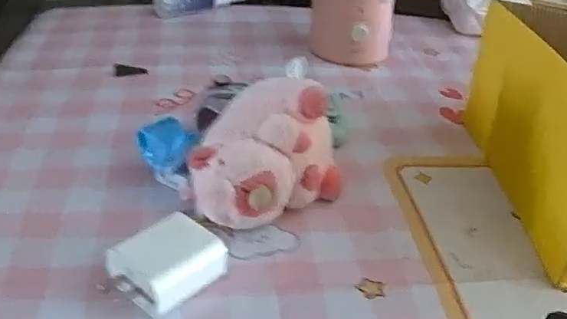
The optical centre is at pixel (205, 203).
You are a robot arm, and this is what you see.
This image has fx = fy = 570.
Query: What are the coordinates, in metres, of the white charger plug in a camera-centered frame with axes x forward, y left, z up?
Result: (0.299, 0.018, -0.023)
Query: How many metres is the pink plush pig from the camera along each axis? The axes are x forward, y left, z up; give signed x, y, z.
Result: (0.329, -0.034, 0.029)
